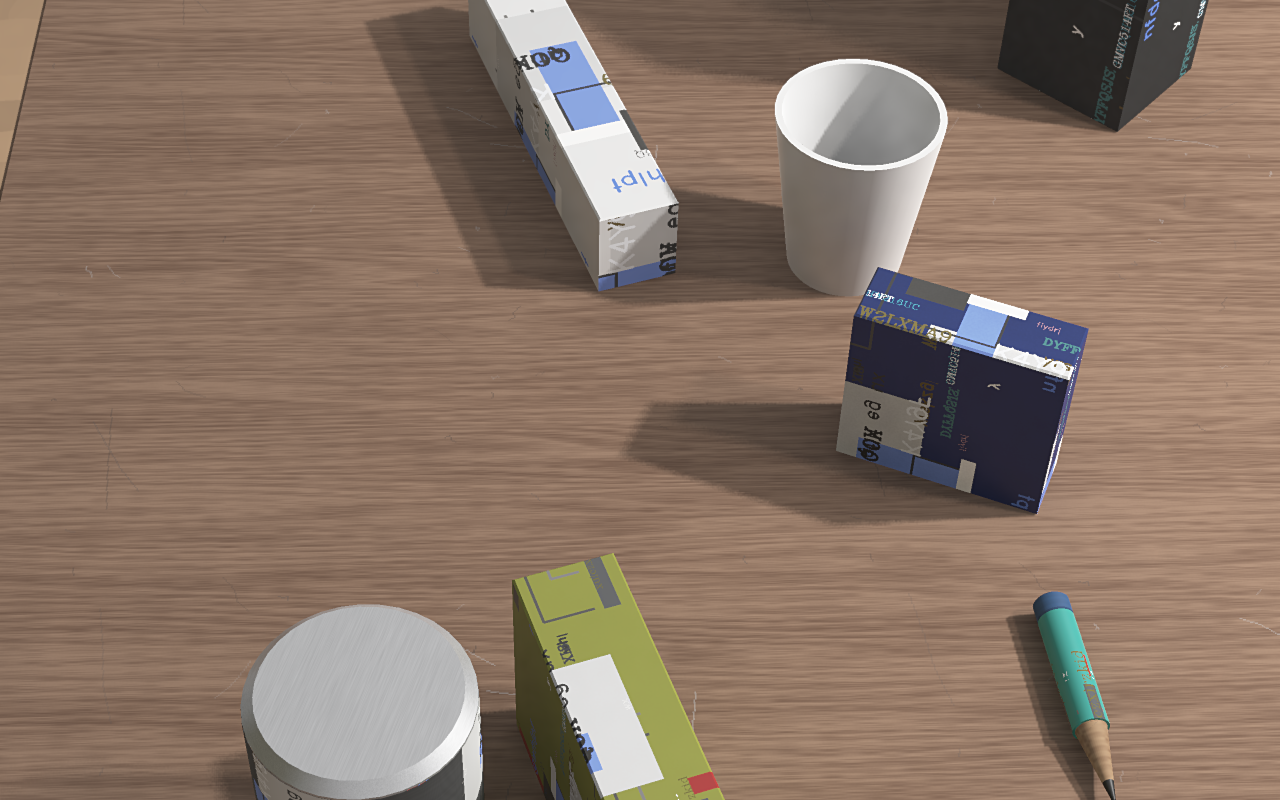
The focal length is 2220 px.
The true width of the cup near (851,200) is 63 mm.
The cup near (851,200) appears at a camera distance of 921 mm.
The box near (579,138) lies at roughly 975 mm from the camera.
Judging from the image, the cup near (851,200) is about 100 mm long.
